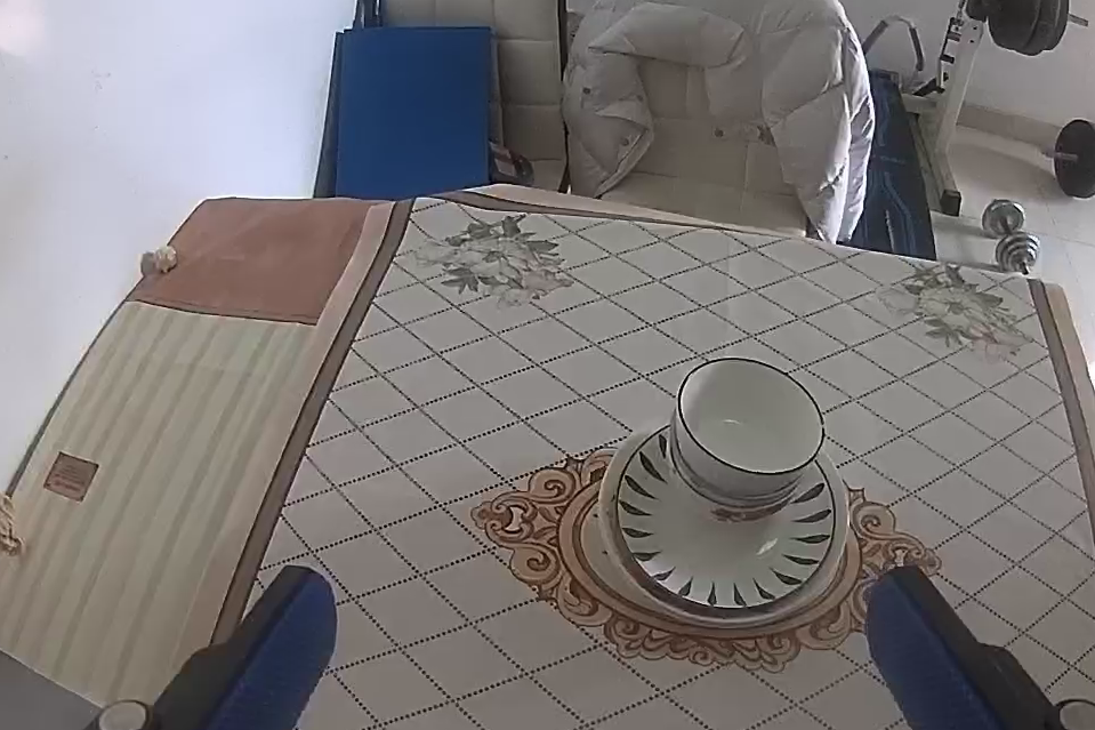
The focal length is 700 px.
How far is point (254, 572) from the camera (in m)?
0.56
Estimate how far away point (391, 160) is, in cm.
122.7
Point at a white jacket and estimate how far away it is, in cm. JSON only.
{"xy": [779, 56], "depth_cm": 112.8}
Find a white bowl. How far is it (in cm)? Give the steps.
Pixel: (748, 427)
Edge pixels: (676, 401), (807, 466)
Span in pixels = √((807 − 676)² + (466 − 401)²) = 146 px
Physical span ≈ 10.7 cm
Distance = focal length × physical span ÷ span in pixels = 700 × 10.7 ÷ 146 = 51.3 cm
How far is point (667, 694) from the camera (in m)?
0.50
